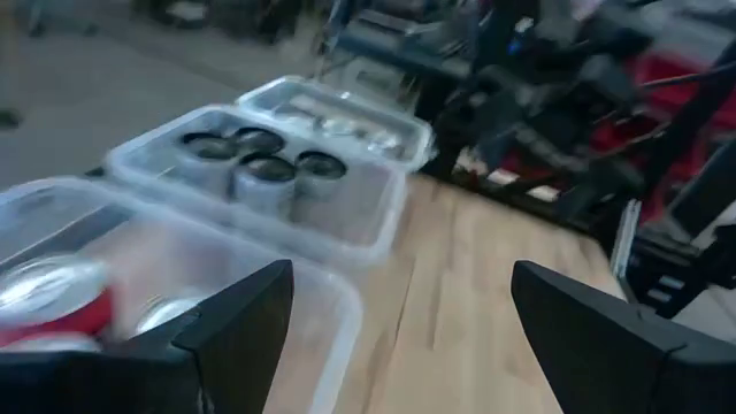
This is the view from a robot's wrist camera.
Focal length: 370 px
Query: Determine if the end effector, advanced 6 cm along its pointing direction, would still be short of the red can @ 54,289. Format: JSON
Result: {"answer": true}
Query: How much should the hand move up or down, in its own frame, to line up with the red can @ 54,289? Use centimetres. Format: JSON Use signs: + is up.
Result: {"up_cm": -6.8}
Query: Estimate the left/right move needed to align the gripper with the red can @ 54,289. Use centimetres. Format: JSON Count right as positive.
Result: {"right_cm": -20.6}
